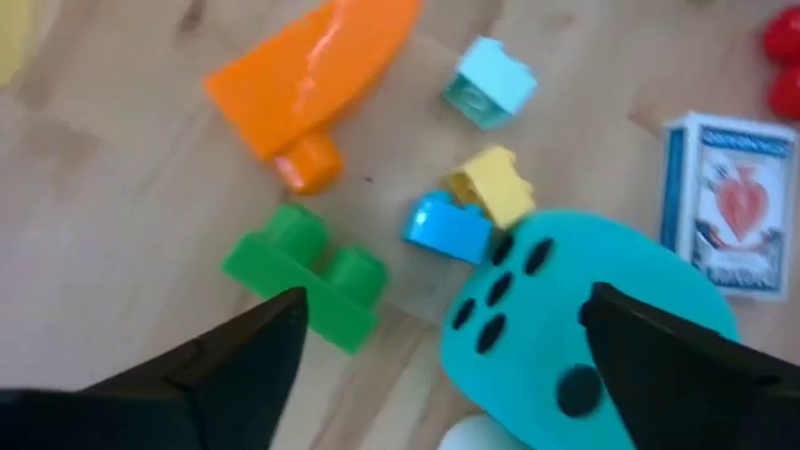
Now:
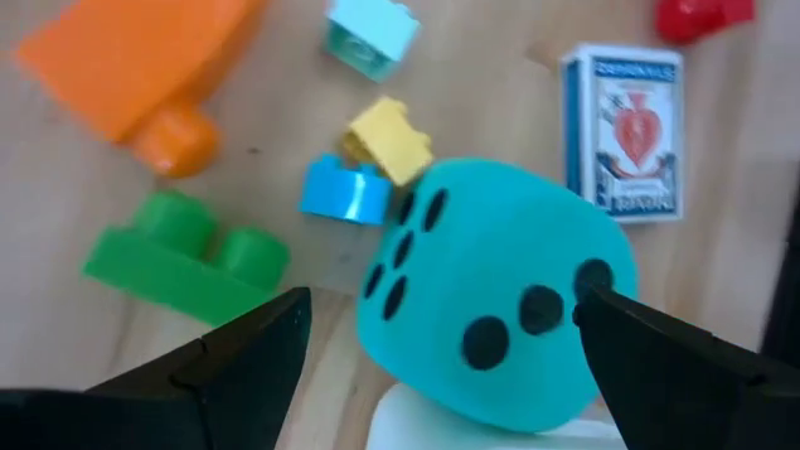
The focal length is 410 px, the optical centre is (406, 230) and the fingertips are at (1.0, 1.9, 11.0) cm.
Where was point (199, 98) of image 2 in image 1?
[333, 129]
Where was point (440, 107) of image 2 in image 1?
[543, 159]
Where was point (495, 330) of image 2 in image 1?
[589, 380]
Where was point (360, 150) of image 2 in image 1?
[466, 190]
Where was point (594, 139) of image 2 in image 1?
[694, 206]
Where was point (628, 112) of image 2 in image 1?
[733, 183]
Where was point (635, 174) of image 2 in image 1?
[735, 246]
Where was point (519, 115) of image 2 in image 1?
[618, 174]
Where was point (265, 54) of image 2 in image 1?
[390, 95]
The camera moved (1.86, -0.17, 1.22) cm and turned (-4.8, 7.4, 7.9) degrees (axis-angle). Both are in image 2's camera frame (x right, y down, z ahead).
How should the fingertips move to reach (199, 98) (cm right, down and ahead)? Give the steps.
In image 1: (333, 129)
Lens distortion: small
Without the rotation = (333, 129) rotated by (4.8, -7.4, -7.9) degrees = (258, 103)
Disparity in x = 258 - 199 = 59 px
Pixels from centre = 258 - 406 = -148 px
Depth = (focal length * move right - pixels from centre * move ahead) / disparity = (410 * 1.86 - (-148) * 1.22) / 59 = (762.6 - (-180.56)) / 59 = 943.16 / 59 = 16.0 cm
Right of the camera = (x - centre x) * depth / focal length = (199 - 406) * 16.0 / 410 = -8.1 cm
Down from the camera = (y - centre y) * depth / focal length = (98 - 230) * 16.0 / 410 = -5.2 cm
Offset = (right, down, depth) - fingertips = (-8.1, -5.2, 16.0) - (1.0, 1.9, 11.0) = (-9.1, -7.1, 5.0) cm
If I closed now, would that point be between the fingertips? no
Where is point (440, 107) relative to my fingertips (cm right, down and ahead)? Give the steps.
In image 1: (543, 159)
Lens distortion: small
Without the rotation = (543, 159) rotated by (4.8, -7.4, -7.9) degrees = (475, 112)
Disparity in x = 475 - 440 = 35 px
Pixels from centre = 475 - 406 = 69 px
Depth = (focal length * move right - pixels from centre * move ahead) / disparity = (410 * 1.86 - 69 * 1.22) / 35 = (762.6 - 84.18) / 35 = 678.42 / 35 = 19.4 cm
Right of the camera = (x - centre x) * depth / focal length = (440 - 406) * 19.4 / 410 = 1.6 cm
Down from the camera = (y - centre y) * depth / focal length = (107 - 230) * 19.4 / 410 = -5.8 cm
Offset = (right, down, depth) - fingertips = (1.6, -5.8, 19.4) - (1.0, 1.9, 11.0) = (0.6, -7.7, 8.4) cm
If I closed now, would that point be between the fingertips? no
